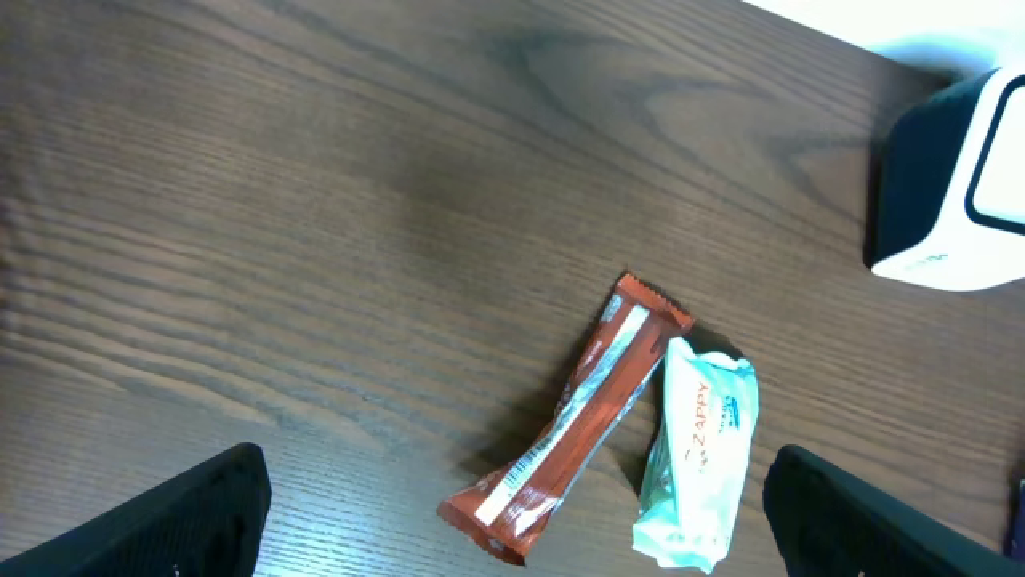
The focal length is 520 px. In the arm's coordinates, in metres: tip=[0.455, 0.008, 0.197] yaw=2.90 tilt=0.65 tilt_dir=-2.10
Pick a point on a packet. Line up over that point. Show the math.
Packet: pixel (500, 512)
Going straight down, the gripper lands at: (437, 408)
Gap right in the image ~ 0.029 m
Gap up in the image ~ -0.047 m
Image right, in the arm's axes = (cos(yaw), sin(yaw)) = (cos(2.90), sin(2.90)) = (-0.971, 0.239)
Image up, in the arm's axes = (-sin(yaw), cos(yaw)) = (-0.239, -0.971)
Move = gap right * image right + gap up * image up = 0.029 * (-0.971, 0.239) + (-0.047) * (-0.239, -0.971) = (-0.017, 0.053) m
Goal = tip + move = (0.455, 0.008) + (-0.017, 0.053) = (0.438, 0.061) m
Length of the move = sqrt((-0.017)**2 + 0.053**2) = 0.056 m
Lined up already (within 0.02 m)? 0.056 >= 0.02, so no
